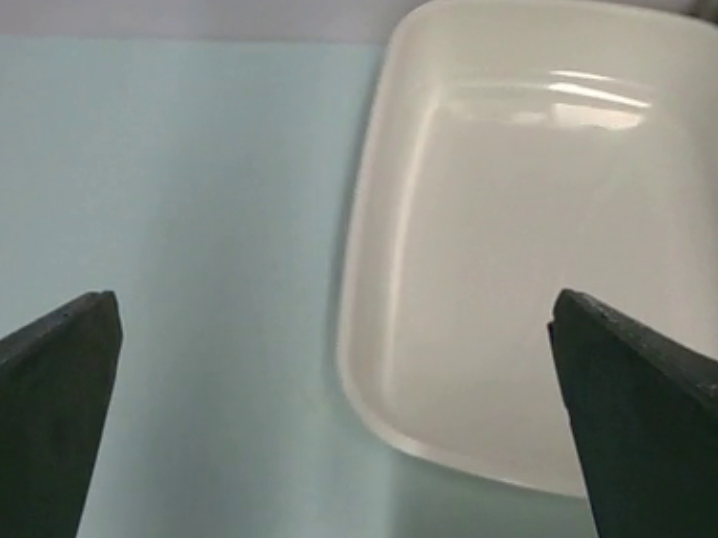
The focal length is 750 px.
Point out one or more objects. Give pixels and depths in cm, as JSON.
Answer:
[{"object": "white tub", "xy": [581, 219], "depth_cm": 59.3}]

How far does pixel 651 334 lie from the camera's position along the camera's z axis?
120 millimetres

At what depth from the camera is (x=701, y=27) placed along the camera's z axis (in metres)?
0.568

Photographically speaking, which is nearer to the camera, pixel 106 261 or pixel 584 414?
pixel 584 414

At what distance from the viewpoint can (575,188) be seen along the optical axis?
60.3 cm

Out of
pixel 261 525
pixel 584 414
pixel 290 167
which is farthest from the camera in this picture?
pixel 290 167

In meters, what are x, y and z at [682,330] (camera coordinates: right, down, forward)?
(0.235, 0.043, 0.555)

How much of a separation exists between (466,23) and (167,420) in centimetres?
37.0

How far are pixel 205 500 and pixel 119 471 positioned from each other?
6.2cm

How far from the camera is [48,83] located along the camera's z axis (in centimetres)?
64.1

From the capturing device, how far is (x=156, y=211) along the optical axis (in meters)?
0.590

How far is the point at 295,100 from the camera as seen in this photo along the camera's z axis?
0.642m

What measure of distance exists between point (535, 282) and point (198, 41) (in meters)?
0.357

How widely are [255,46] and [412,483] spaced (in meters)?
0.400

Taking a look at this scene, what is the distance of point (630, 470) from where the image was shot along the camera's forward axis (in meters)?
0.114

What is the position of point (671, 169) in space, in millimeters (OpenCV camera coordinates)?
(249, -81, 602)

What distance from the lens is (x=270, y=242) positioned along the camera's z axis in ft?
1.913

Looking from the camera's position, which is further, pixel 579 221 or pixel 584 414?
pixel 579 221
